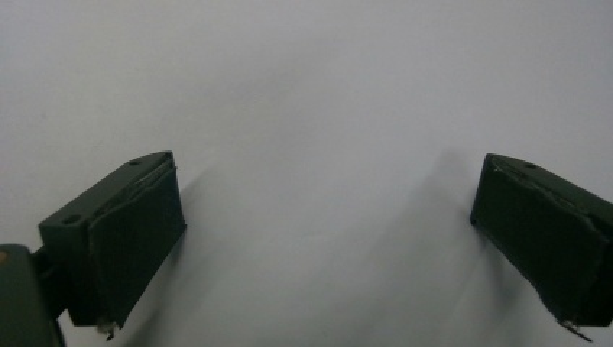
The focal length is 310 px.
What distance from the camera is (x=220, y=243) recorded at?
0.095 m

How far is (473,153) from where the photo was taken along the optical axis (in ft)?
0.366

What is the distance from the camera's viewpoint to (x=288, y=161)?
107 millimetres

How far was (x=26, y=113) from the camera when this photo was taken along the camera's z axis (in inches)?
4.37

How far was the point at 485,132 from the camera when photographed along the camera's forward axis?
4.50 inches

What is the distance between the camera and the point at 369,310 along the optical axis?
8.9 centimetres

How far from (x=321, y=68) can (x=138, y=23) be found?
8.0 cm

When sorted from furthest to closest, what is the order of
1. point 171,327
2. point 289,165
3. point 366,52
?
point 366,52, point 289,165, point 171,327

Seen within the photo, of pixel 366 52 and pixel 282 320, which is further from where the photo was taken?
pixel 366 52

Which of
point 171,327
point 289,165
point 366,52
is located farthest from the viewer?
point 366,52

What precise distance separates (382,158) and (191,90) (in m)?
0.075

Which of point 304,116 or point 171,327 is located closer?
point 171,327

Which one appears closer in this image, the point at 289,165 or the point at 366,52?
the point at 289,165

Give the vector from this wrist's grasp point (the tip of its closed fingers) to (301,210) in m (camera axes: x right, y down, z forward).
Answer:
(-0.012, 0.010, -0.012)

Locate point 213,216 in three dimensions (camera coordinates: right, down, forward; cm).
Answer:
(-2.9, 1.3, 9.8)

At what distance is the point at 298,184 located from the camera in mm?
104

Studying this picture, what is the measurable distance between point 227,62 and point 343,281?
0.092 m

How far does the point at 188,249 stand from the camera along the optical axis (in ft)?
0.306

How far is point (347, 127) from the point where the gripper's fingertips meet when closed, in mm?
19

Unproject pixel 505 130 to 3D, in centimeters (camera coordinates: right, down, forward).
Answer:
(7.3, -1.6, 11.5)

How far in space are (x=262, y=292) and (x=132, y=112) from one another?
0.079 meters

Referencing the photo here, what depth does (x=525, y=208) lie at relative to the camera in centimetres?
7.4

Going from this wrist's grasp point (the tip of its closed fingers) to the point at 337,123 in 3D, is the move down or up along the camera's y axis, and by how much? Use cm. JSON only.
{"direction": "up", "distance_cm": 2.0}

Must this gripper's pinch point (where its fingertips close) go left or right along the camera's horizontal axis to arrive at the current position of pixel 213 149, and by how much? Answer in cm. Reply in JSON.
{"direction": "left", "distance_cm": 4.2}

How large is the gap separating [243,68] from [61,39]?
76mm

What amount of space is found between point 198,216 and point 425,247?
0.071 meters

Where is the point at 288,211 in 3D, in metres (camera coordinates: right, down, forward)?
(-0.006, 0.012, 0.100)
